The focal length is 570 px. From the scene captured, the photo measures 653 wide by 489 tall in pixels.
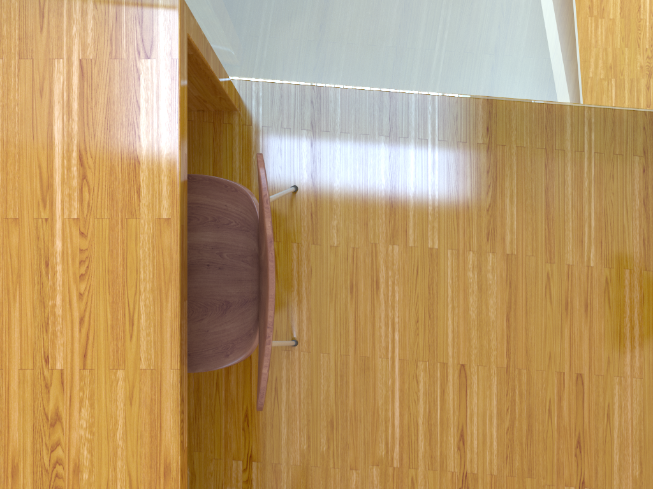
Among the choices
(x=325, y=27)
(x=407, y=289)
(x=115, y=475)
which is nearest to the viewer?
(x=115, y=475)

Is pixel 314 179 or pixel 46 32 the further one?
pixel 314 179

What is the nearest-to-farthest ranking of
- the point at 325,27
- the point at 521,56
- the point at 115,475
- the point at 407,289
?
the point at 115,475 < the point at 325,27 < the point at 521,56 < the point at 407,289

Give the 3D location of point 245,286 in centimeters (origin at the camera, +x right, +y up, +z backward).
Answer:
(-16, -8, -113)

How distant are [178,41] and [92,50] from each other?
0.14 meters

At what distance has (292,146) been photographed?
4.93 feet

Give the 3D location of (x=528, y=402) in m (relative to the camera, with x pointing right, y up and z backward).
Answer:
(0.54, -0.42, -1.50)

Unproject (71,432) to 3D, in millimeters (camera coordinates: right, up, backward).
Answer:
(-405, -299, -900)

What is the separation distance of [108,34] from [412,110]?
84 cm

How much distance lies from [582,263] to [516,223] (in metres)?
0.20

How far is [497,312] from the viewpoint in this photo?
150 cm

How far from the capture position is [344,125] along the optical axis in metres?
1.50

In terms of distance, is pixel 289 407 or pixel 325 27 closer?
pixel 325 27

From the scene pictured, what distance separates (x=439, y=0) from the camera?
0.94 metres

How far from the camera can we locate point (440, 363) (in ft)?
4.94

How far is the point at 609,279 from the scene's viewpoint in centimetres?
150

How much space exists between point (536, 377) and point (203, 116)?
1126 mm

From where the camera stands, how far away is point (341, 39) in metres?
1.15

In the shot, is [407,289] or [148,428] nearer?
[148,428]

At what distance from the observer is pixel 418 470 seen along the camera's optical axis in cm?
150

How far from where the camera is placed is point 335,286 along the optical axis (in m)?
1.50

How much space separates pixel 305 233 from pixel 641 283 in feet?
2.96

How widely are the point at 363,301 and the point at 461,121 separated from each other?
1.79 feet
